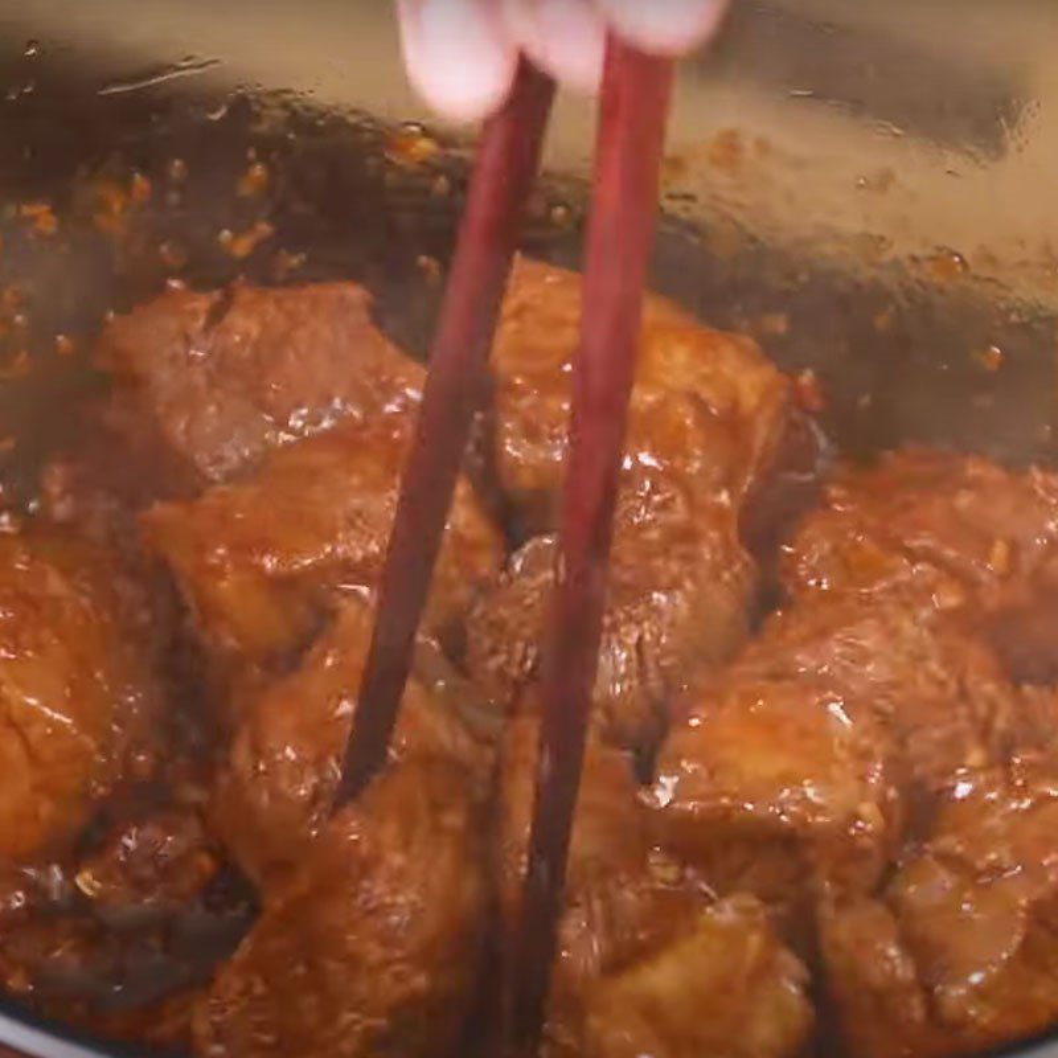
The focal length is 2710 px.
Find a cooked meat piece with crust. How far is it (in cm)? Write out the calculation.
Location: (310, 542)
Opposite edges: (172, 566), (479, 508)
Apparent size = √((479 − 172)² + (566 − 508)²) = 312 px
True size ≈ 5.3 cm
Distance from the camera = focal length × true size ÷ apparent size = 2710 × 5.3 ÷ 312 = 46.0 cm
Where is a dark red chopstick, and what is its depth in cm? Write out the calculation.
Location: (450, 411)
Opposite edges: (349, 798), (529, 68)
Apparent size = √((529 − 349)² + (798 − 68)²) = 752 px
True size ≈ 9.7 cm
Distance from the camera = focal length × true size ÷ apparent size = 2710 × 9.7 ÷ 752 = 35.0 cm
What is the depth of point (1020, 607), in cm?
47.7
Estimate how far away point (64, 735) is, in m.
0.44
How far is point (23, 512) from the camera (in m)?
0.49
